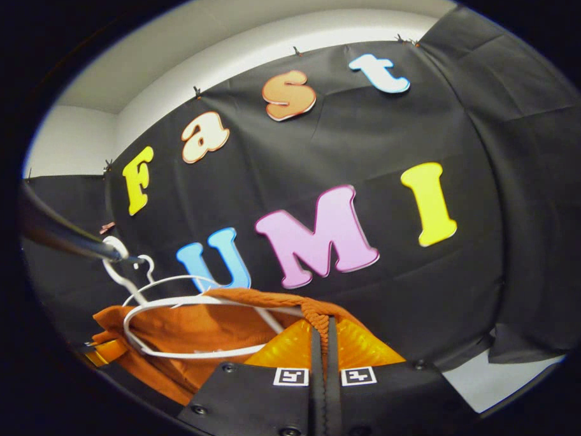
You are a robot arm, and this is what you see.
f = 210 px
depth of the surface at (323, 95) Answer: About 0.62 m.
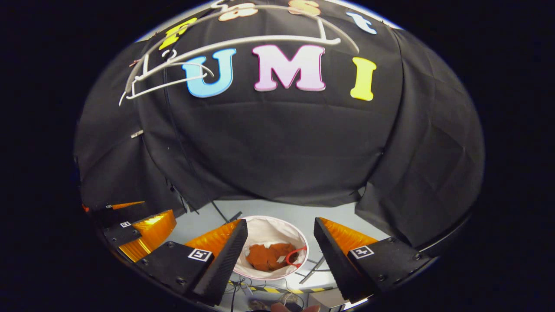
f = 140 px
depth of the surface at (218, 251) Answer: About 0.08 m.
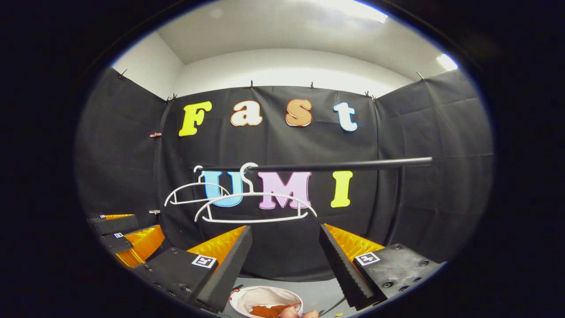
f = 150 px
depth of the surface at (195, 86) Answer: About 1.01 m.
